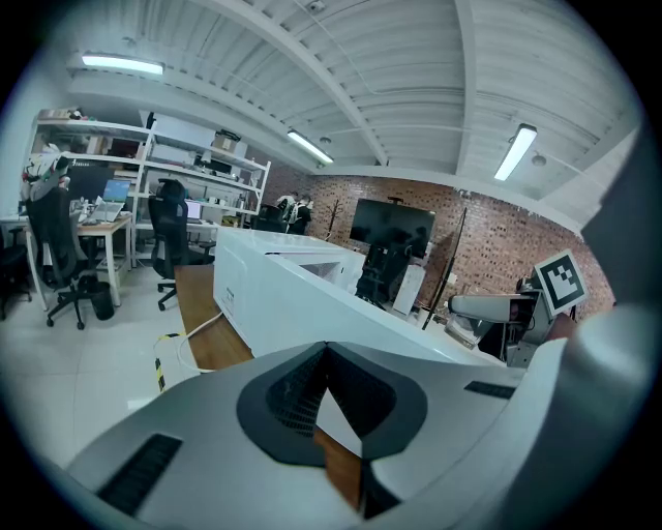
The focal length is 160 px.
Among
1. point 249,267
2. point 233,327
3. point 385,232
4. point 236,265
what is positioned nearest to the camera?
point 249,267

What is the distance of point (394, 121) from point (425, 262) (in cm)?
228.1

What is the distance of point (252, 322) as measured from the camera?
289 mm

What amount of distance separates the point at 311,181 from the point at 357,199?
5.268 feet

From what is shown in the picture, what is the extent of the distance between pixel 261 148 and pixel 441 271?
175.92 inches

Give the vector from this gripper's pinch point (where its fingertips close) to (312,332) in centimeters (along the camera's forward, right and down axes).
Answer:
(8.4, -2.7, 4.1)

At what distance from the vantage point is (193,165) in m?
1.90

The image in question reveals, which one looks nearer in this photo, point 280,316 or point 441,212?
point 280,316

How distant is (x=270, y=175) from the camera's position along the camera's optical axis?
5.18 m

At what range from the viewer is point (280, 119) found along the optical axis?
2287 mm

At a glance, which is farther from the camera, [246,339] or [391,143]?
[391,143]

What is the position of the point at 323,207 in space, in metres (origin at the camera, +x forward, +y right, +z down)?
(3.920, -0.106, -1.401)

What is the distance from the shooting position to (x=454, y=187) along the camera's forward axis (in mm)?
2251

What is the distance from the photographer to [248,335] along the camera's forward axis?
12.01 inches

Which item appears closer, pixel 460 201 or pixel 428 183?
pixel 460 201

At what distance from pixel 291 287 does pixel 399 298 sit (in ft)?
8.89

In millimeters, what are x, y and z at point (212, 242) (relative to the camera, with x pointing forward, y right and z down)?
(1320, -1121, -182)

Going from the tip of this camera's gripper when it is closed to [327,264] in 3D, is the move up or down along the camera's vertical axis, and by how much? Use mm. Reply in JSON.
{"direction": "up", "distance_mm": 42}

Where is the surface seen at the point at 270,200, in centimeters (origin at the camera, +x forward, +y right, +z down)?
(501.4, -196.2, -211.4)

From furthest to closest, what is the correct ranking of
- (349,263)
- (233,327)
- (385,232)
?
(385,232), (349,263), (233,327)

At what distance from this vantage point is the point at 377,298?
189.8cm

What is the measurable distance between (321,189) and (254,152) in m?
2.24

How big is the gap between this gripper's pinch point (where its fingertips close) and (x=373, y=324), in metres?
0.06

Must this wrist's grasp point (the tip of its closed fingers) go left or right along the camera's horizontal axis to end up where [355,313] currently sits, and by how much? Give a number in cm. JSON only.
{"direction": "right", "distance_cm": 2.2}

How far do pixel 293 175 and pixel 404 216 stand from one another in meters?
3.90

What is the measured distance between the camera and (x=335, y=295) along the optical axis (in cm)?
17.9

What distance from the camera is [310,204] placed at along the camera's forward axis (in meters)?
4.14
